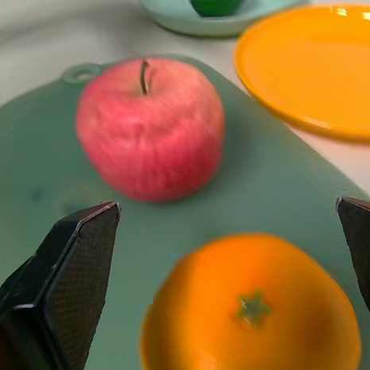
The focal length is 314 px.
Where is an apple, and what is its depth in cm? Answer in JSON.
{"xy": [150, 130], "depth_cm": 14.2}
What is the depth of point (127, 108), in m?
0.142
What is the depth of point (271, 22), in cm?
31.3
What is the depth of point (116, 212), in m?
0.095
